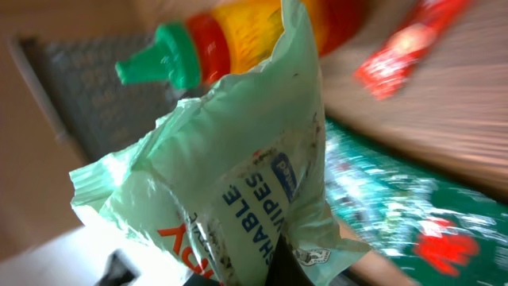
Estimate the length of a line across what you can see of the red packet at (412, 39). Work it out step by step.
True size ≈ 2.5 cm
Endpoints: (399, 27), (427, 53)
Size in the image = sqrt((427 - 399)^2 + (53 - 27)^2) = 38 px
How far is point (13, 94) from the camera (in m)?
0.805
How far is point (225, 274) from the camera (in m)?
0.062
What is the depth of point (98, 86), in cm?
45.7
